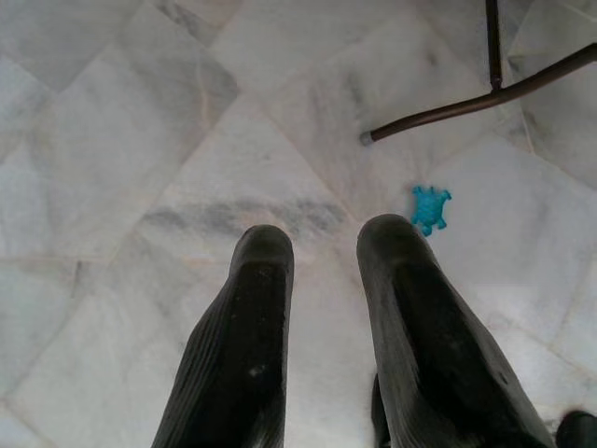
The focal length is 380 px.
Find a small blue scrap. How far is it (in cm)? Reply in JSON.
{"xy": [430, 201], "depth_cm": 67.2}
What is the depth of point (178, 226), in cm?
72.0
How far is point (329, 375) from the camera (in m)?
0.647
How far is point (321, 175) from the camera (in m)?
0.718
